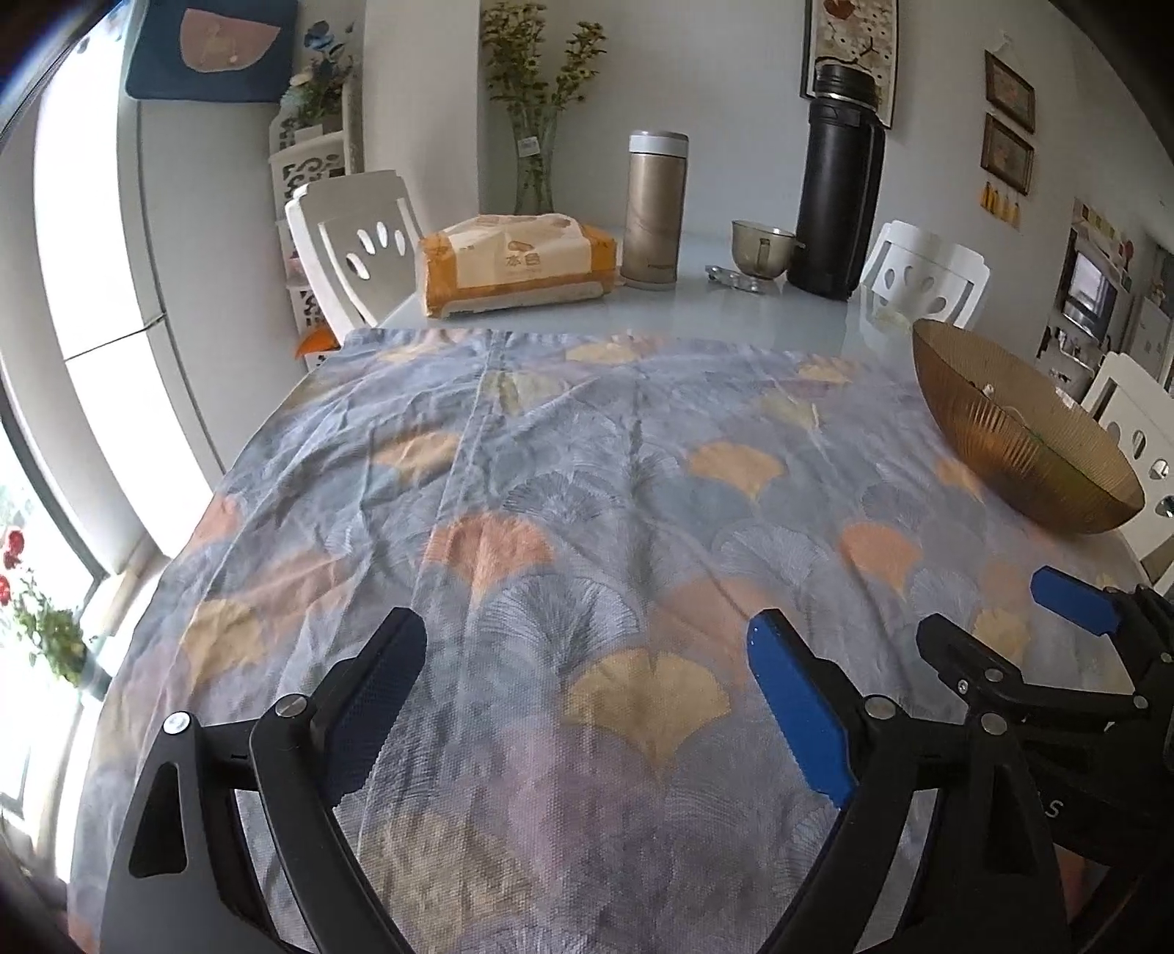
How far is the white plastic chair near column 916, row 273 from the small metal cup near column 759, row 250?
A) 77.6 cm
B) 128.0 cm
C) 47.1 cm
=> C
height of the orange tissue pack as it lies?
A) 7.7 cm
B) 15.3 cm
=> A
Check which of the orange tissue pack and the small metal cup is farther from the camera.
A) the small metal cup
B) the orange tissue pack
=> A
